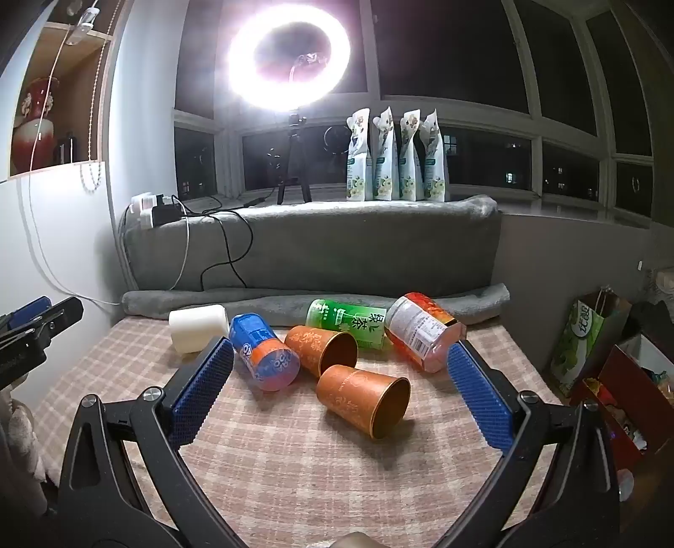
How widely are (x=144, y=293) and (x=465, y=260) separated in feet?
2.281

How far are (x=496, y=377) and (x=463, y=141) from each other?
132.2 cm

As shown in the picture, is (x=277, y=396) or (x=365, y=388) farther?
(x=277, y=396)

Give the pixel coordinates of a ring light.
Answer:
(290, 55)

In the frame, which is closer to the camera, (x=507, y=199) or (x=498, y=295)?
(x=498, y=295)

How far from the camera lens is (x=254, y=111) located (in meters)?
1.057

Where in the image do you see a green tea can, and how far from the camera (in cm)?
(347,322), 37.5 cm

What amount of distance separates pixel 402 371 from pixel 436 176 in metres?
0.452

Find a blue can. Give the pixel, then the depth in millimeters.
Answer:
[263, 358], 286 millimeters

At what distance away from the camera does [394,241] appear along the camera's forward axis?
0.446 meters

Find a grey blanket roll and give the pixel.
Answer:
(307, 298)

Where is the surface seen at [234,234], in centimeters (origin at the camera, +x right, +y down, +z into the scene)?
(-19.7, -6.1, 46.2)

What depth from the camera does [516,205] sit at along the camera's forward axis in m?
1.111

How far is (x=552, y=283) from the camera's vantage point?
44.5 centimetres

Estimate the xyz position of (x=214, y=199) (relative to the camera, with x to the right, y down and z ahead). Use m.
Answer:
(-0.577, -0.310, 1.084)

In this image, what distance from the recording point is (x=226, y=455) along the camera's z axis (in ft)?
0.673

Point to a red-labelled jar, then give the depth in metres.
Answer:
(421, 333), 0.308 metres

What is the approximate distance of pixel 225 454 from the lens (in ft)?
0.675

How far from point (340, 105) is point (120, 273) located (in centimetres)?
109.5

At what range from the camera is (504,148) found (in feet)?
3.460

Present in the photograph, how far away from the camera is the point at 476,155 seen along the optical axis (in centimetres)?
109.0

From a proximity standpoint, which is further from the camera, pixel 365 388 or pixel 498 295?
pixel 498 295
